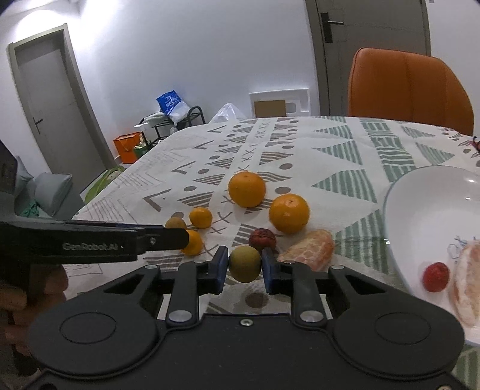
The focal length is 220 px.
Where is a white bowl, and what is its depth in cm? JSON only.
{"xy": [419, 210], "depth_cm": 15.6}
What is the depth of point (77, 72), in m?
1.573
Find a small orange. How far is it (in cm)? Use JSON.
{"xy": [193, 243], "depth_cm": 19.5}
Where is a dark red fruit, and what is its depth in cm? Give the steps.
Position in the image: (262, 239)
Opposite edges: (248, 240), (276, 240)
Apparent size = 276 - 248 = 28 px
Actual size: about 2.3 cm
Distance from the camera = focal length * actual size / apparent size = 220 * 2.3 / 28 = 18.1 cm
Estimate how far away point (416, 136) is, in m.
0.294
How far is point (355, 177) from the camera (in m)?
0.242
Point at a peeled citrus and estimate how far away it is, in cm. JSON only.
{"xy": [309, 249], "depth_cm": 16.1}
